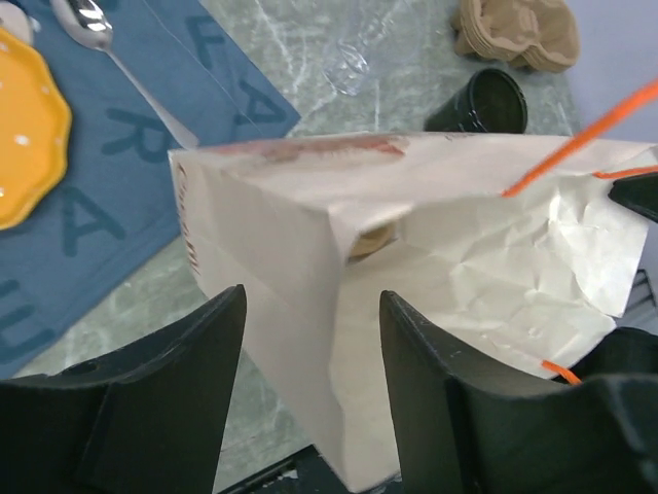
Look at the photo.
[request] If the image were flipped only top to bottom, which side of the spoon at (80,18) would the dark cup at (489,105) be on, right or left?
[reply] right
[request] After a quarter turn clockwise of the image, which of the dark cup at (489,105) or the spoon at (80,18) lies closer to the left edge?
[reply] the dark cup
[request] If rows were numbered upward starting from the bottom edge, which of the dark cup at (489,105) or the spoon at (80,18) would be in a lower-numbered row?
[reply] the dark cup
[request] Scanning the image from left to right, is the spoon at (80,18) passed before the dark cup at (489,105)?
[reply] yes
